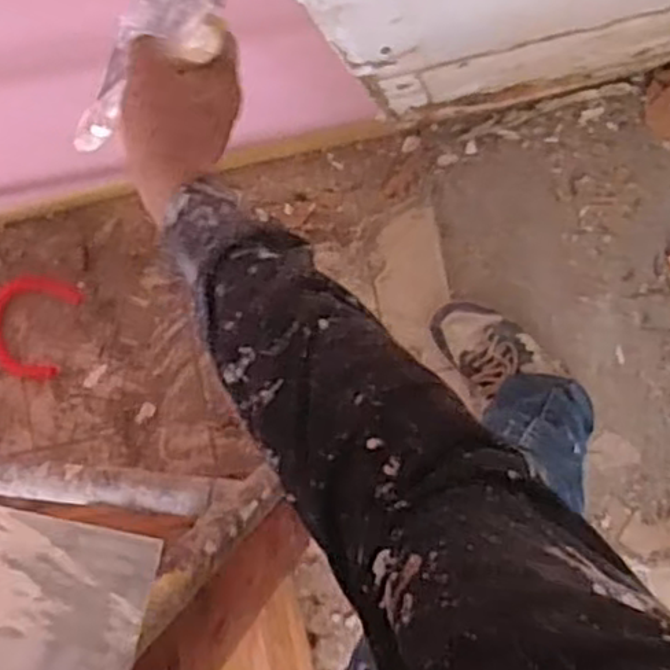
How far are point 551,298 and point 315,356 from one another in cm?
101.0

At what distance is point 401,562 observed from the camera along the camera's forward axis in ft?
1.12

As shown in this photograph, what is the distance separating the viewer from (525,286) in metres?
1.38

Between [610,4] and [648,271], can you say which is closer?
[610,4]

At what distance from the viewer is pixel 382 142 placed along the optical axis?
138.8 centimetres

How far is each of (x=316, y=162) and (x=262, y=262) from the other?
0.97 meters

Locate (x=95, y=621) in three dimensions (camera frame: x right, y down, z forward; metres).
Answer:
(-0.085, 0.101, 0.325)

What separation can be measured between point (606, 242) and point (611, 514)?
41.0cm

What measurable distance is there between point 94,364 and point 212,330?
3.573ft

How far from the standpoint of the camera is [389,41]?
3.055 feet

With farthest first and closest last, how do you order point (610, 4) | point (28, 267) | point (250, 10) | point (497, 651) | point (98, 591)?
point (28, 267) > point (250, 10) > point (610, 4) > point (98, 591) > point (497, 651)

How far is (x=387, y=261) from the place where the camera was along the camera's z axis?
1432 millimetres

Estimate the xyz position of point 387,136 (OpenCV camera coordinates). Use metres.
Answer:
(0.085, -0.319, 1.391)

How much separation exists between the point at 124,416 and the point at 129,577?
120.1 centimetres

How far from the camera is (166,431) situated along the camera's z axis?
148.4 cm

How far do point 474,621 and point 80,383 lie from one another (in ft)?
4.33

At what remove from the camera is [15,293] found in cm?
154.6

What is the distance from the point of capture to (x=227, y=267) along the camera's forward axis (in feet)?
1.52

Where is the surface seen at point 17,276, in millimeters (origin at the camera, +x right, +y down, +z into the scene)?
(-558, -105, 1568)

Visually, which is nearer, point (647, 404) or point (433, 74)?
point (433, 74)

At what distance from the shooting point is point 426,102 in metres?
1.23

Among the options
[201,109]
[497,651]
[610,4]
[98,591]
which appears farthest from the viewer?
[610,4]

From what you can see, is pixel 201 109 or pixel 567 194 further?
pixel 567 194
